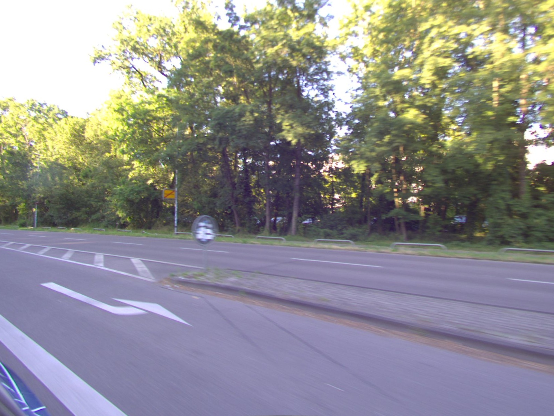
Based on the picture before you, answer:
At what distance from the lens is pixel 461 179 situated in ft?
55.3

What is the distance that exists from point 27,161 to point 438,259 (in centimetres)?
4805

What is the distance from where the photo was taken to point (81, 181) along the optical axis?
47.6 meters

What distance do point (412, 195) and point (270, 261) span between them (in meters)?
9.03

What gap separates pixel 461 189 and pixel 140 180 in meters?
23.7

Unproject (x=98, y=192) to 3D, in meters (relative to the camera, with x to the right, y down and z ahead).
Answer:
(-21.49, -1.79, 42.18)

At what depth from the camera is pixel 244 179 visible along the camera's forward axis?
996 inches

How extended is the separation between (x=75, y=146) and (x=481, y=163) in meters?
48.7

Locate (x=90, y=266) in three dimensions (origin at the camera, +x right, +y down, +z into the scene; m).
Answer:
(-5.51, 1.68, 10.35)

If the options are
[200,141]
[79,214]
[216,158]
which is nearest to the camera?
[200,141]

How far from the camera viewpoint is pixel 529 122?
13.8 meters

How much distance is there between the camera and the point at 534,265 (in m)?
9.12

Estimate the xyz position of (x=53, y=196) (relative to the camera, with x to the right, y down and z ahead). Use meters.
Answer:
(-23.69, -1.24, 37.18)

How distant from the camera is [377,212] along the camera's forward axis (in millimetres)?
29869

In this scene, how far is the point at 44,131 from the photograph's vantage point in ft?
182

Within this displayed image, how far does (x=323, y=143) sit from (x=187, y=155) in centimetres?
874

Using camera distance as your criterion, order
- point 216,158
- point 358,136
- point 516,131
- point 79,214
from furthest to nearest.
point 79,214 > point 216,158 > point 358,136 > point 516,131

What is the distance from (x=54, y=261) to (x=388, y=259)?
1104 centimetres

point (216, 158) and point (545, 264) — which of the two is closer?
point (545, 264)

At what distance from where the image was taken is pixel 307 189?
24.9 metres

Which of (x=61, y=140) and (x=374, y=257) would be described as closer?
(x=374, y=257)

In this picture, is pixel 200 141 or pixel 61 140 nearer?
pixel 200 141

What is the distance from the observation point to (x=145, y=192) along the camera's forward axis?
2899 cm
